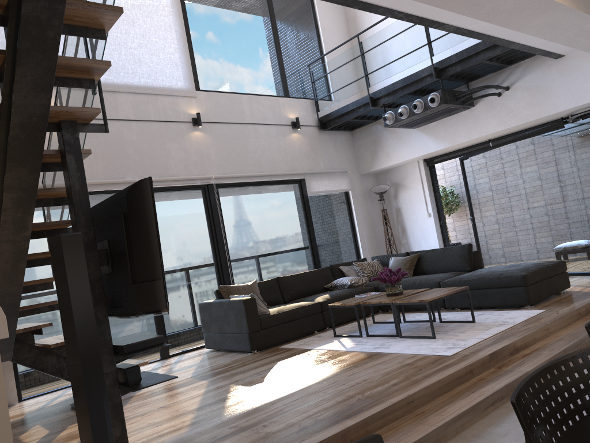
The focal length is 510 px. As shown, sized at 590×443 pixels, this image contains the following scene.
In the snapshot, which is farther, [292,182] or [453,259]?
[292,182]

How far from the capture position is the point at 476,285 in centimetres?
551

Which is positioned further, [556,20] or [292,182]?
[292,182]

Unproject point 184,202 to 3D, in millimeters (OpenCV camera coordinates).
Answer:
(-1415, -339, 6516)

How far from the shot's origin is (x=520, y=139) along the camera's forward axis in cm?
693

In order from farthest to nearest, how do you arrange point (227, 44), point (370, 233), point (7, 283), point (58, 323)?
point (370, 233)
point (227, 44)
point (58, 323)
point (7, 283)

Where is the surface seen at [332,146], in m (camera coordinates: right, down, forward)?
(0.61, -1.34, 8.27)

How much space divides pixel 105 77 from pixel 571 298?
18.7 ft

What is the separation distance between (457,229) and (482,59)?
231 inches

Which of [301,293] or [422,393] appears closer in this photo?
[422,393]

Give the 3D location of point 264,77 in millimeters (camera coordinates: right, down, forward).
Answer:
(-462, -2279, 7650)

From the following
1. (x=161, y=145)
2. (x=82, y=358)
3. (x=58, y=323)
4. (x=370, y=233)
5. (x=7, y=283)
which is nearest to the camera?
(x=82, y=358)

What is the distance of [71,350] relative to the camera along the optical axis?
81.2 inches

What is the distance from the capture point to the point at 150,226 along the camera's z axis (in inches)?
110

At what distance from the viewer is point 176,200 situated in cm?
645

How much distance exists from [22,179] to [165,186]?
11.3 ft

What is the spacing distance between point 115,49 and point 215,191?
2087 millimetres

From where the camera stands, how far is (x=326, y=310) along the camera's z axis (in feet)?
19.8

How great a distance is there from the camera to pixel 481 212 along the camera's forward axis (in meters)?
8.28

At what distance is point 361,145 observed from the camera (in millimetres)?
8480

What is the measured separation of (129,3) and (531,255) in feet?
21.2

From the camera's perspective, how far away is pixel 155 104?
6375mm

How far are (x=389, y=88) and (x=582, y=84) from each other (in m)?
2.34
